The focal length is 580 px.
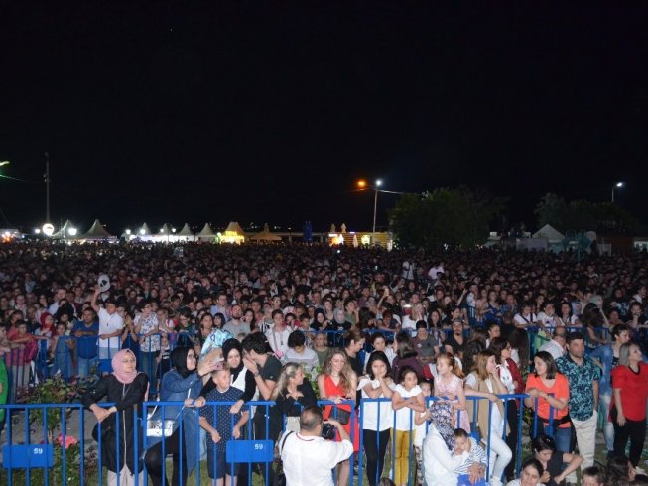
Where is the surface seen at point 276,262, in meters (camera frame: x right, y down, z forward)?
(-1.92, 0.78, 23.30)

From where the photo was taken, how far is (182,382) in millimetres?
5362

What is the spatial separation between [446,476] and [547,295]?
891 cm

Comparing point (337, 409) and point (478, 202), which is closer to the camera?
point (337, 409)

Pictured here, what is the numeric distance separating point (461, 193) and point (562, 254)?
18.6m

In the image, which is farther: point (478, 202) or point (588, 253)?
point (478, 202)

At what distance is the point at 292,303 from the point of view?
1145cm

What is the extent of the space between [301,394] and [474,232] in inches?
1646

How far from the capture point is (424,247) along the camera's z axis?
42.6m

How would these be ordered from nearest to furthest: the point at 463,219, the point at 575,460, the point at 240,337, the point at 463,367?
1. the point at 575,460
2. the point at 463,367
3. the point at 240,337
4. the point at 463,219

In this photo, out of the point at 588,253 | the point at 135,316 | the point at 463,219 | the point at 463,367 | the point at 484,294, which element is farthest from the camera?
the point at 463,219

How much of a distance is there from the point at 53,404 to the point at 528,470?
3831 millimetres

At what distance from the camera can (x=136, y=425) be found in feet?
16.0

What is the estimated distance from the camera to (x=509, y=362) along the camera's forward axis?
6.40 meters

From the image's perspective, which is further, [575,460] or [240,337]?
[240,337]

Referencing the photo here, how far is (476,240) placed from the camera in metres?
45.2

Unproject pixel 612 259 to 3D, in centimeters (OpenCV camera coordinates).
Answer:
(1164, 66, 2314)

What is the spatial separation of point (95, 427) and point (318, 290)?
830cm

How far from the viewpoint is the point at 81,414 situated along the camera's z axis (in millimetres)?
4652

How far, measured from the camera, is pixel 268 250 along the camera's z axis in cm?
3340

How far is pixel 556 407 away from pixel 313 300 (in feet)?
25.1

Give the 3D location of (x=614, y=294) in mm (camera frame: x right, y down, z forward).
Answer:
(6378, 1122, 12591)

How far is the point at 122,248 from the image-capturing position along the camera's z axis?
3848 cm
